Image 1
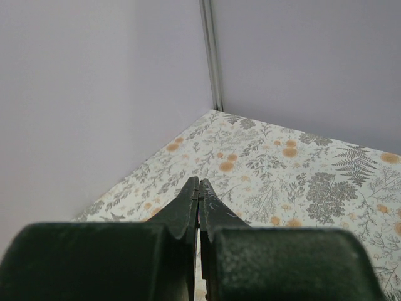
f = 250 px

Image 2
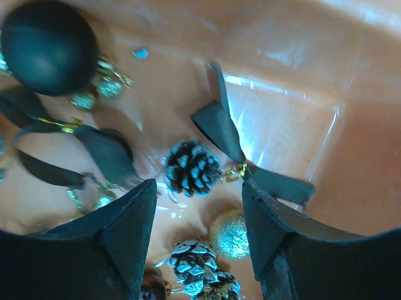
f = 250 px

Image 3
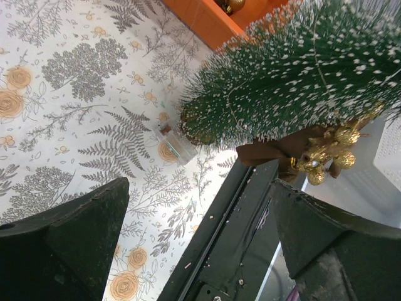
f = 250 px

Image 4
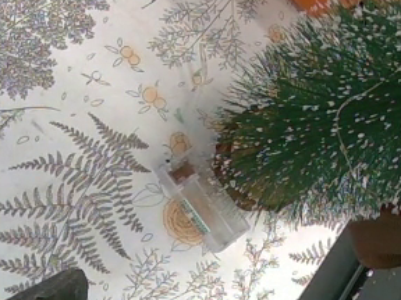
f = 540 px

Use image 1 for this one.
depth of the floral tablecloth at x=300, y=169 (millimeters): 624
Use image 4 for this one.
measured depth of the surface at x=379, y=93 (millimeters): 181
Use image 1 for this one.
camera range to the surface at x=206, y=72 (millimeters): 857
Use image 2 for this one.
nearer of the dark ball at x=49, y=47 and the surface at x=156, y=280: dark ball at x=49, y=47
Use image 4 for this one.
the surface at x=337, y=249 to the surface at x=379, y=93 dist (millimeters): 303
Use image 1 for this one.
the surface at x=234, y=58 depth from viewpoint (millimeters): 800
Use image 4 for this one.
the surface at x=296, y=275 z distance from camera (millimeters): 434
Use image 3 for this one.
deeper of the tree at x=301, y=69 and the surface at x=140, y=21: surface at x=140, y=21
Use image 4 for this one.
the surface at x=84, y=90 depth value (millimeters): 412
